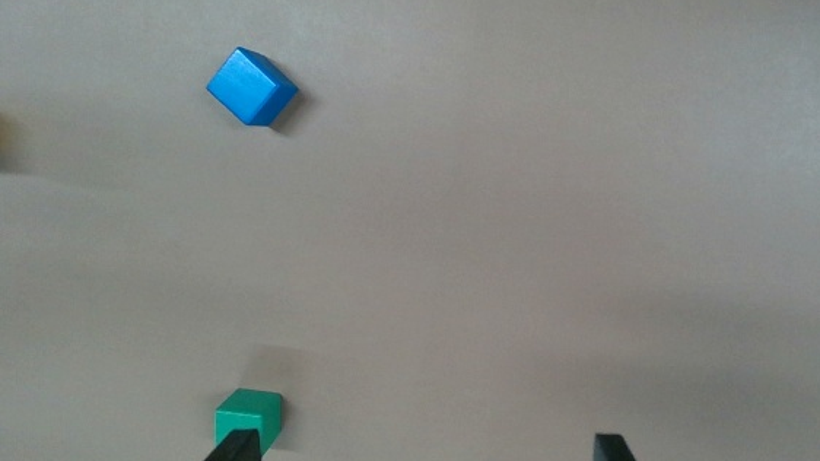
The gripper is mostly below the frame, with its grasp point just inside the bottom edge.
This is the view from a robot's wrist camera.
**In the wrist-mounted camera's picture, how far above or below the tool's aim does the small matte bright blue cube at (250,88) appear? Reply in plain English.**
The vertical component of the small matte bright blue cube at (250,88)'s offset from the gripper axis, in the wrist image, is 15.6 cm up.

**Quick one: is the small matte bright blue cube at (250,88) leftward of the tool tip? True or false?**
true

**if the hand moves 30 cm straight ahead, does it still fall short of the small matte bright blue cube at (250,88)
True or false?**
true

